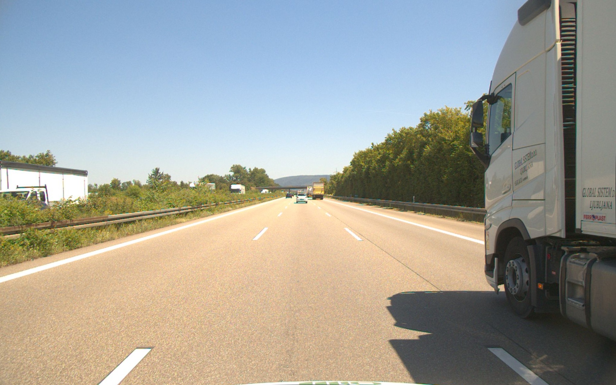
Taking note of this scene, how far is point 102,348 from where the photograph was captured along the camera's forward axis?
16.8ft

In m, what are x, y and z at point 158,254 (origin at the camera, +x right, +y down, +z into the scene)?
(-3.83, 1.53, 12.83)

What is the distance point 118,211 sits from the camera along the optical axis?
19771 millimetres

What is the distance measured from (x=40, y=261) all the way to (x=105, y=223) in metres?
6.16

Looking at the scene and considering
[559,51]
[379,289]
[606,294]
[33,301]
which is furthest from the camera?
[379,289]

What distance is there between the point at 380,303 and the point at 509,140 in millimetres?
2707

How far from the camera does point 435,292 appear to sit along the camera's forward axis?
8059mm

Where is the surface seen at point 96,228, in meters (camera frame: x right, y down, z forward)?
(-7.20, 1.23, 17.19)

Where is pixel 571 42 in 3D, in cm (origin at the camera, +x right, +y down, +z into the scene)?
(266, -144, 533)

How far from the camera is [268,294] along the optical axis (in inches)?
311

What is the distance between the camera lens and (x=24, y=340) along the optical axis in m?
5.35

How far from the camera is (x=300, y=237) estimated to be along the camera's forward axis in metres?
17.9

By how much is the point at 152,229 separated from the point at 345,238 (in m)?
8.45

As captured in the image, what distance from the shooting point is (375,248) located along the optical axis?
1444 centimetres

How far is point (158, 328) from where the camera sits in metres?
5.85

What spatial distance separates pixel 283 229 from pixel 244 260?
979 centimetres

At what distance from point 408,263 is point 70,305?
22.7 ft

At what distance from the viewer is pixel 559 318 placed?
18.4 feet

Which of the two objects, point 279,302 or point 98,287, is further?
point 98,287

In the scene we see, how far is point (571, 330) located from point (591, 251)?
0.82m

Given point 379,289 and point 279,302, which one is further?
point 379,289

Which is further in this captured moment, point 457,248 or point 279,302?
point 457,248

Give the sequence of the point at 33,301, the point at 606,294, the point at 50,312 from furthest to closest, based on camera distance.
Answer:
the point at 33,301, the point at 50,312, the point at 606,294
